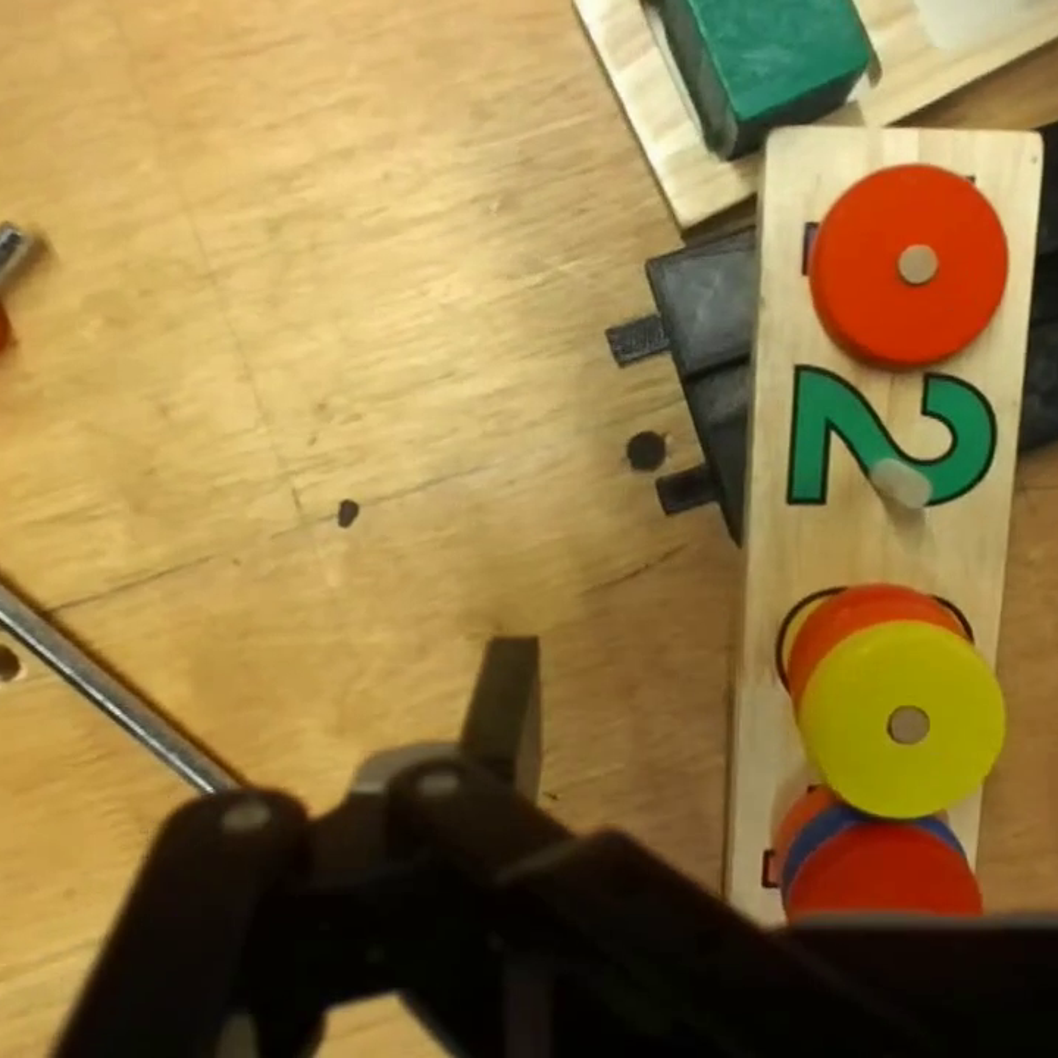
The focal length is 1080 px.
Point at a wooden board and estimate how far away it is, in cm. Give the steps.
Pixel: (842, 541)
Endpoints: (747, 518), (1007, 532)
Size in pixels = √((1007 - 747)² + (532 - 518)²) = 260 px
Real size ≈ 5.3 cm
Depth = focal length · real size / size in pixels = 1080 · 5.3 / 260 = 22.0 cm
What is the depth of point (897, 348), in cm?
20.2
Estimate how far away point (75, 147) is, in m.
0.238
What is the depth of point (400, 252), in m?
0.240
